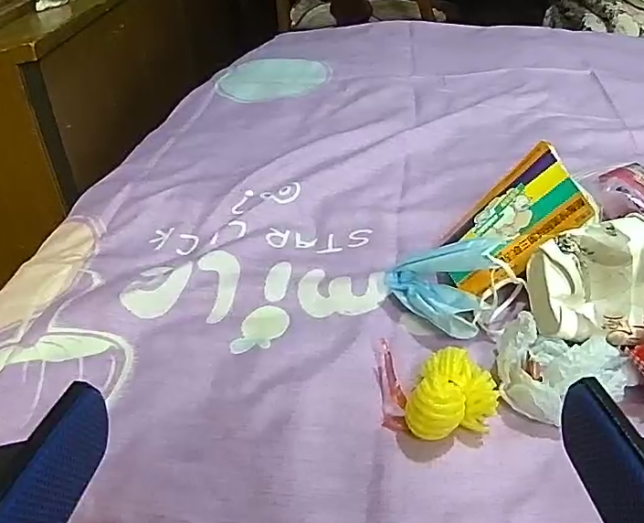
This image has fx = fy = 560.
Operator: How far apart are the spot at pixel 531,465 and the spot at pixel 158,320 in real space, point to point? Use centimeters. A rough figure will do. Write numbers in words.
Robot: Twenty-six centimetres.
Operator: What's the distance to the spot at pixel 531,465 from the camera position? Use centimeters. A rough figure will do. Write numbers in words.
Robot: Twenty-six centimetres.
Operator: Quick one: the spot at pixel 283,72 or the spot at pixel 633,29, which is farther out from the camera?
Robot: The spot at pixel 633,29.
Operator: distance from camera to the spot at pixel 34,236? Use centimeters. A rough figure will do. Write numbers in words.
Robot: Fifty-eight centimetres.
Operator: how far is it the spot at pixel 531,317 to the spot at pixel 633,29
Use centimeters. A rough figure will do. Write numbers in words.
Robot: One hundred twenty-four centimetres.
